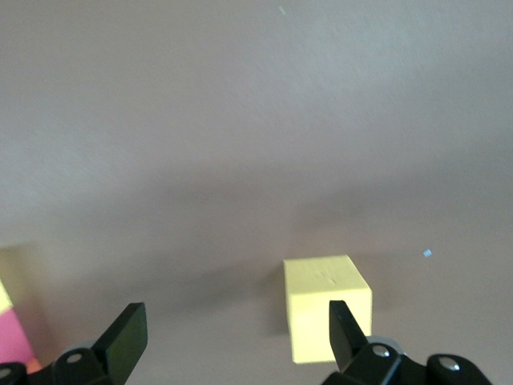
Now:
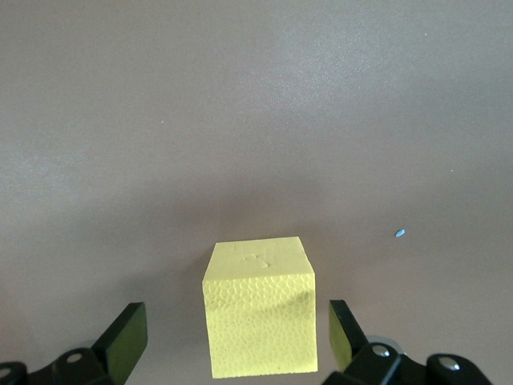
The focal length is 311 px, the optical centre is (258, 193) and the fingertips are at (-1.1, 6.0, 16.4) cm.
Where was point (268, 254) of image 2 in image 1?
[330, 272]
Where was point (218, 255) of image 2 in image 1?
[290, 272]
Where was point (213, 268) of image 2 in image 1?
[292, 283]
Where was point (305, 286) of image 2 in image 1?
[365, 298]
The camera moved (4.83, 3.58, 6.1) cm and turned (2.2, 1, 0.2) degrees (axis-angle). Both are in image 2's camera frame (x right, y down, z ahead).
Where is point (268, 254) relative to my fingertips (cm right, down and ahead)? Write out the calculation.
Same point in image 1: (330, 272)
Lens distortion: small
With the camera's turn undone = (330, 272) rotated by (-2.2, -1, -0.2) degrees = (325, 284)
Shift in x = 325 − 268 = 57 px
Pixels from centre = 325 − 258 = 67 px
Depth = (focal length × move right − pixels from centre × move ahead) ÷ shift = (311 × 4.83 − 67 × 6.1) ÷ 57 = (1502.13 − 408.7) ÷ 57 = 1093.43 ÷ 57 = 19.2 cm
Right of the camera = (x − centre x) × depth ÷ focal length = (268 − 258) × 19.2 ÷ 311 = 0.6 cm
Down from the camera = (y − centre y) × depth ÷ focal length = (254 − 193) × 19.2 ÷ 311 = 3.8 cm
Offset = (right, down, depth) − fingertips = (0.6, 3.8, 19.2) − (-1.1, 6.0, 16.4) = (1.7, -2.2, 2.8) cm
Between the fingers? no
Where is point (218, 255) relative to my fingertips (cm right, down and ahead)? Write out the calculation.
Same point in image 1: (290, 272)
Lens distortion: small
With the camera's turn undone = (290, 272) rotated by (-2.2, -1, -0.2) degrees = (285, 285)
Shift in x = 285 − 218 = 67 px
Pixels from centre = 285 − 258 = 27 px
Depth = (focal length × move right − pixels from centre × move ahead) ÷ shift = (311 × 4.83 − 27 × 6.1) ÷ 67 = (1502.13 − 164.7) ÷ 67 = 1337.43 ÷ 67 = 20.0 cm
Right of the camera = (x − centre x) × depth ÷ focal length = (218 − 258) × 20.0 ÷ 311 = -2.6 cm
Down from the camera = (y − centre y) × depth ÷ focal length = (255 − 193) × 20.0 ÷ 311 = 4.0 cm
Offset = (right, down, depth) − fingertips = (-2.6, 4.0, 20.0) − (-1.1, 6.0, 16.4) = (-1.5, -2.0, 3.6) cm
Between the fingers? no
